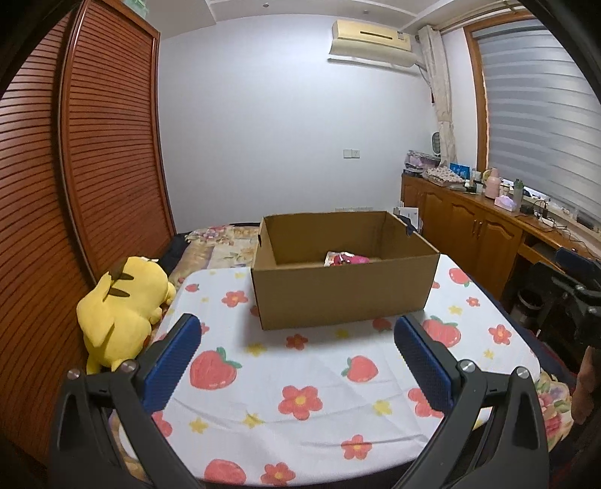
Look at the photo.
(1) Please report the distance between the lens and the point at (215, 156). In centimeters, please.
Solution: About 197.3 centimeters
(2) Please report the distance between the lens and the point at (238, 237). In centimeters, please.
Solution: About 138.7 centimeters
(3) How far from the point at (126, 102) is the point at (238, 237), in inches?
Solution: About 40.1 inches
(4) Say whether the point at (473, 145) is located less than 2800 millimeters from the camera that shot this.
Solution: Yes
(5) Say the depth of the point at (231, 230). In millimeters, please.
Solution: About 1457 millimeters
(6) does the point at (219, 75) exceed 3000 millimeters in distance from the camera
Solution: No
